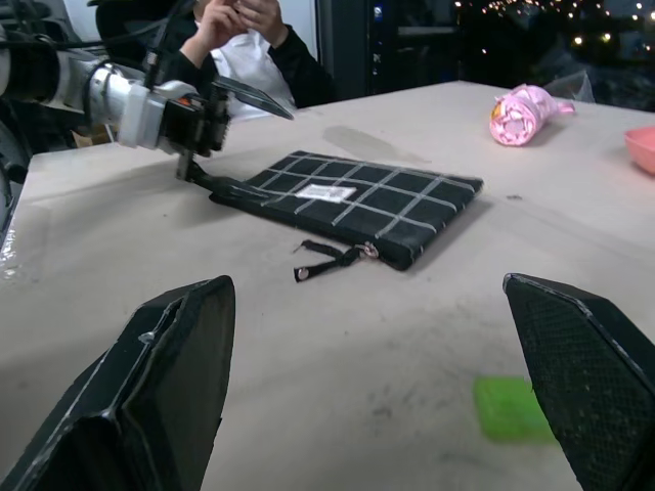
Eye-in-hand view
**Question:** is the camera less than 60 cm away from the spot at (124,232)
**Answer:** yes

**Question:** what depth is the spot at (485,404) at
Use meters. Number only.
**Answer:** 0.177

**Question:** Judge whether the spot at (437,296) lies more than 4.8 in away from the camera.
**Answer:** yes

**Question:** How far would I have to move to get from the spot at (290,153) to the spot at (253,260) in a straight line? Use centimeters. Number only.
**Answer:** 24.2

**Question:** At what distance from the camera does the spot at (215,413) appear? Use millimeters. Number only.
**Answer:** 81

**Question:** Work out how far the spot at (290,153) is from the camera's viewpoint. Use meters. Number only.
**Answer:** 0.504

